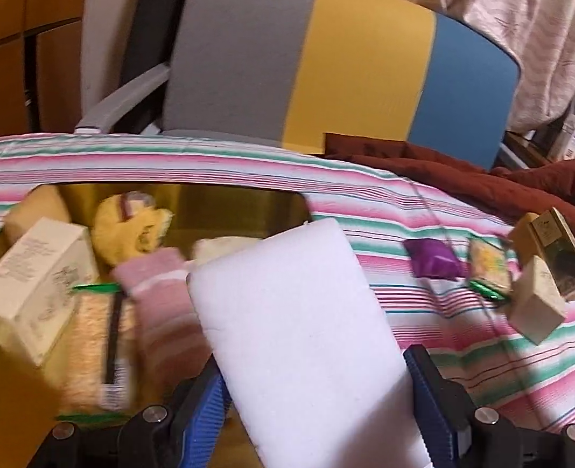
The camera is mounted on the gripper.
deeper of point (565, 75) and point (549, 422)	point (565, 75)
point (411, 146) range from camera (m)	0.613
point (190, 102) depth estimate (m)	0.913
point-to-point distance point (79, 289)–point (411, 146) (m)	0.607
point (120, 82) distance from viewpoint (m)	0.951
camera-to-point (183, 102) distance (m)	0.912
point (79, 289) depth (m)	0.212
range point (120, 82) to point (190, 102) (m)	0.313
